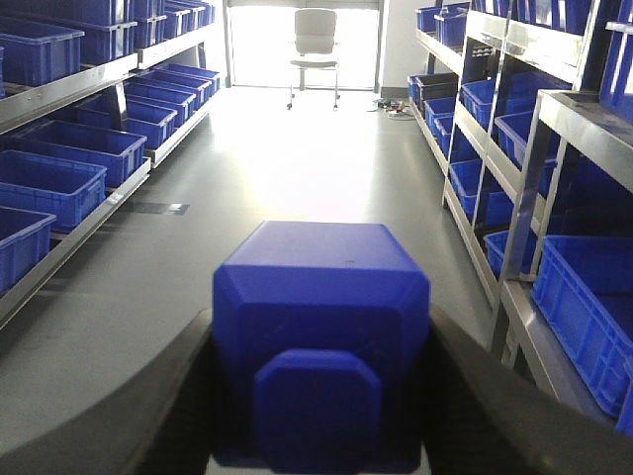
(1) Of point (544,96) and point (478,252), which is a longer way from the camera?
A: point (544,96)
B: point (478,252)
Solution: B
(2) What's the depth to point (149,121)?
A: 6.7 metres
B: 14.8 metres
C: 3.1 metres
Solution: C
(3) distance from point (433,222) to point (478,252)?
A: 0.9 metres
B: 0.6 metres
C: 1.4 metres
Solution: B
